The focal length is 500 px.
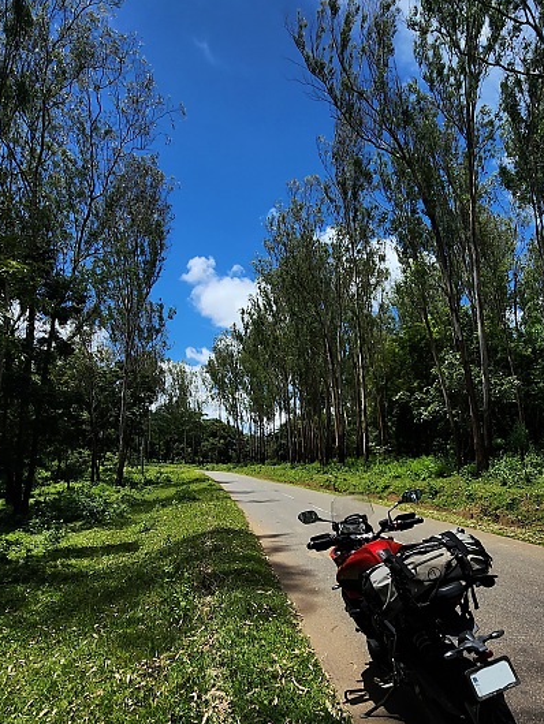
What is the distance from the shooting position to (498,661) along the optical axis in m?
2.20

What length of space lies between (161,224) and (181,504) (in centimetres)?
1445

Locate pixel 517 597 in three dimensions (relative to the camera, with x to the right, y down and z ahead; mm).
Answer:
(2719, 2616, 5062)

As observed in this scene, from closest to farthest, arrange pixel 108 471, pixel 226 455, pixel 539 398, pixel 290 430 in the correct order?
1. pixel 539 398
2. pixel 108 471
3. pixel 290 430
4. pixel 226 455

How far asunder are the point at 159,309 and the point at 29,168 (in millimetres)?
12255

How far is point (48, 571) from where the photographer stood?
26.7ft

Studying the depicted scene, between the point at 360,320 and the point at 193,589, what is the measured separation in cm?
1967

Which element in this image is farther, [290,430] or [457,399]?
[290,430]

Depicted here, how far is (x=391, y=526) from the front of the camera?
359cm

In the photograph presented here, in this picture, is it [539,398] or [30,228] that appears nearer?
[30,228]

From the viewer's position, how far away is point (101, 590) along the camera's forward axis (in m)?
6.61

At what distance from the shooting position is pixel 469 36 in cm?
1402

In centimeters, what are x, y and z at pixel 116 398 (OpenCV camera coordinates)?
(-913, 234, 3105)

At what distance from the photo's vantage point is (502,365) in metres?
23.1

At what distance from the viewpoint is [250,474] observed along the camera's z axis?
136 ft

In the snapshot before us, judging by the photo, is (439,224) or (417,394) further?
(417,394)

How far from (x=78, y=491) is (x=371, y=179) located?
17.5 meters

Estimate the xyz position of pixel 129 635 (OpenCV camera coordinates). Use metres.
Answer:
(-1.37, 2.67, 4.79)

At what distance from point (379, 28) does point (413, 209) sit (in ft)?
18.4

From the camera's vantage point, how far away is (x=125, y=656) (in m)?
4.31

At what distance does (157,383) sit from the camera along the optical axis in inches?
1456

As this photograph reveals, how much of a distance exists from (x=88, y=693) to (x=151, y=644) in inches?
36.3

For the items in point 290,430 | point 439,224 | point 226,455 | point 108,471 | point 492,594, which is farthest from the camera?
point 226,455
